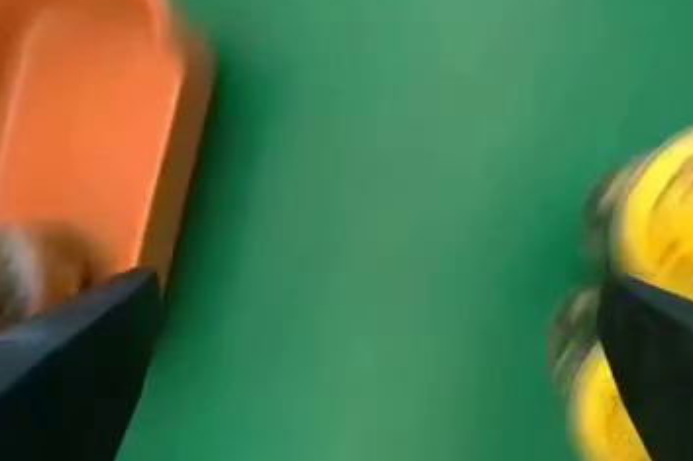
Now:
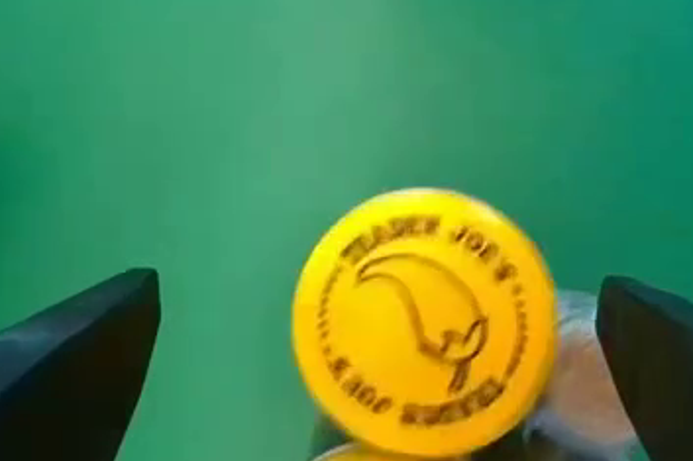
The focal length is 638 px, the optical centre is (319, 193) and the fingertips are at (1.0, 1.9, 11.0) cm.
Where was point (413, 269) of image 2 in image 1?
out of view
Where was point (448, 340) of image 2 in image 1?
out of view
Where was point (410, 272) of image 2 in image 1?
out of view
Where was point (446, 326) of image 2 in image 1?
out of view
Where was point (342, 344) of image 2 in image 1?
[678, 226]
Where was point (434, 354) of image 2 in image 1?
out of view
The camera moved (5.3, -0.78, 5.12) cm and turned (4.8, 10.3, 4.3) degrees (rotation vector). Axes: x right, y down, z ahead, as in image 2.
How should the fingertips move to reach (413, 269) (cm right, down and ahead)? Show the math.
Same point in image 1: out of view, so can't triangulate
Depth by eye ≈ 11.9 cm
Right of the camera = (x - centre x) * depth / focal length = (413 - 319) * 11.9 / 638 = 1.8 cm
Down from the camera = (y - centre y) * depth / focal length = (269 - 193) * 11.9 / 638 = 1.4 cm
Offset = (right, down, depth) - fingertips = (1.8, 1.4, 11.9) - (1.0, 1.9, 11.0) = (0.8, -0.5, 0.9) cm
Is that point where the fingertips would close? maybe
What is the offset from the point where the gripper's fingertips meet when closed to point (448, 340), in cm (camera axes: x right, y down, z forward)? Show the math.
Same point in image 1: out of view, so can't triangulate
Depth by eye ≈ 11.8 cm
Right of the camera = (x - centre x) * depth / focal length = (448 - 319) * 11.8 / 638 = 2.4 cm
Down from the camera = (y - centre y) * depth / focal length = (340 - 193) * 11.8 / 638 = 2.7 cm
Offset = (right, down, depth) - fingertips = (2.4, 2.7, 11.8) - (1.0, 1.9, 11.0) = (1.4, 0.8, 0.8) cm
Is that point where the fingertips would close? maybe
